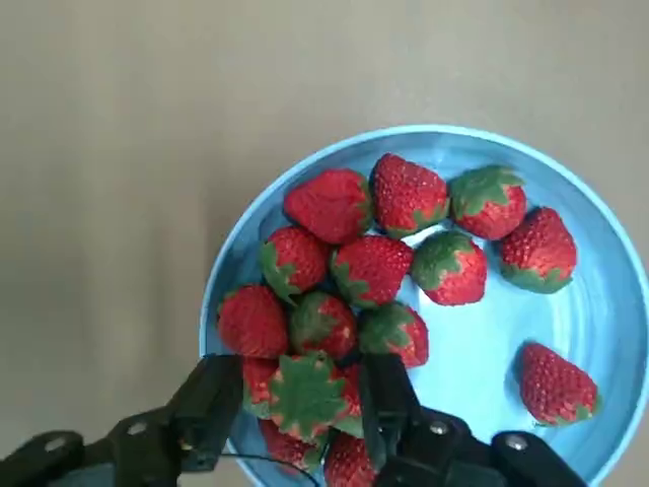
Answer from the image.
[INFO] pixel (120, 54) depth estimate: 0.184 metres
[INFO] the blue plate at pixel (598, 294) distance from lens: 0.177 metres
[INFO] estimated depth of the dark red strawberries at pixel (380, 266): 0.164 metres
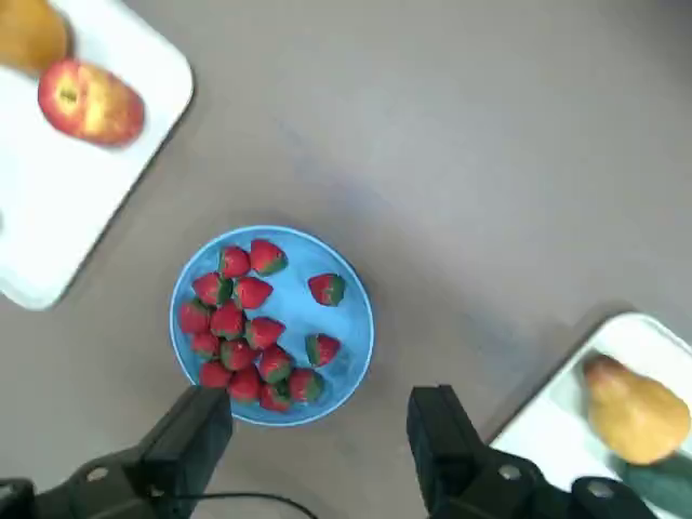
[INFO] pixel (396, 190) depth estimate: 0.388 metres
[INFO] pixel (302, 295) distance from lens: 0.408 metres
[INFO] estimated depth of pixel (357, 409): 0.427 metres
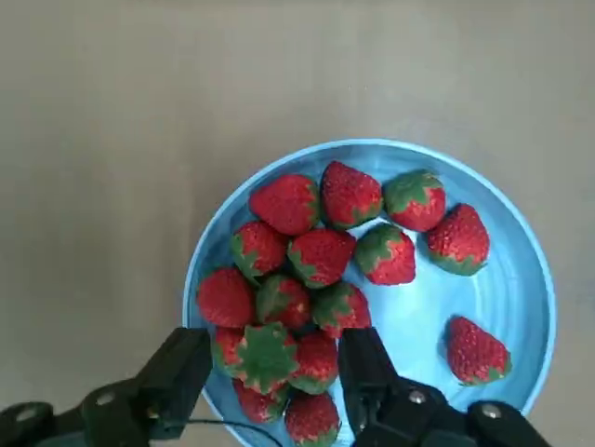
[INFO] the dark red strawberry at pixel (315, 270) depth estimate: 0.183 metres
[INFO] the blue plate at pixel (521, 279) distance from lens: 0.192 metres
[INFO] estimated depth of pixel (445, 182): 0.190 metres
